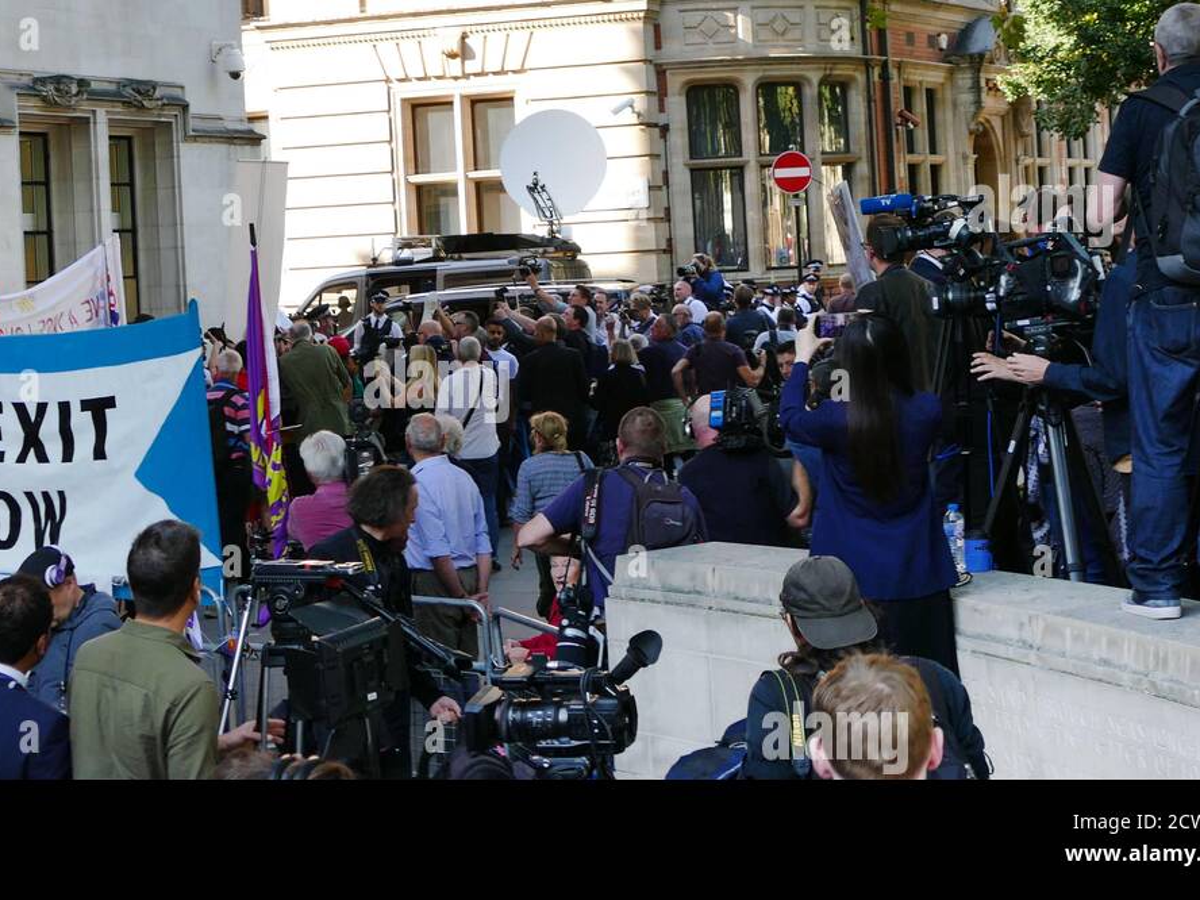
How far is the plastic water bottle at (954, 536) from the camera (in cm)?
681.2
